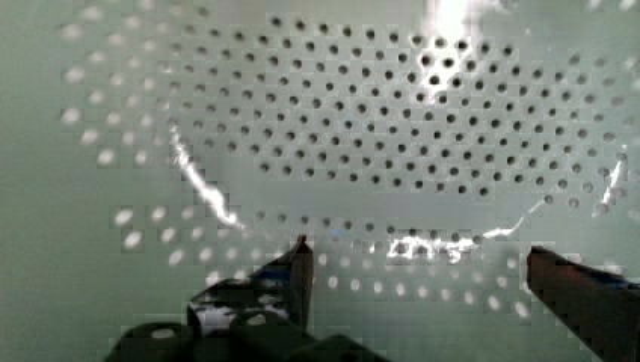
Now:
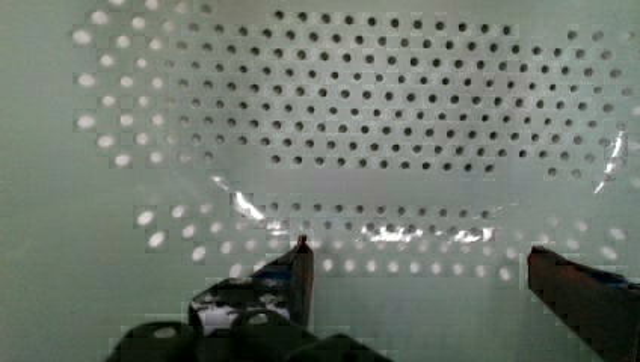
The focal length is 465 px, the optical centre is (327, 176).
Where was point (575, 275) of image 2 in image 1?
on the gripper
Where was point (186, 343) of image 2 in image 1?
on the gripper
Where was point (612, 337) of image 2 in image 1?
on the gripper
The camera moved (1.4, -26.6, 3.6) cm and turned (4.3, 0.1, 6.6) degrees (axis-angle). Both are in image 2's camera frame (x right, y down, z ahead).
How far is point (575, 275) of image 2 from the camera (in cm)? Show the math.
Match in image 1: it moves with the camera, so can't triangulate
Depth ≈ 14.2 cm
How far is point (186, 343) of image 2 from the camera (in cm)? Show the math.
Match in image 1: it moves with the camera, so can't triangulate
Depth ≈ 9.4 cm
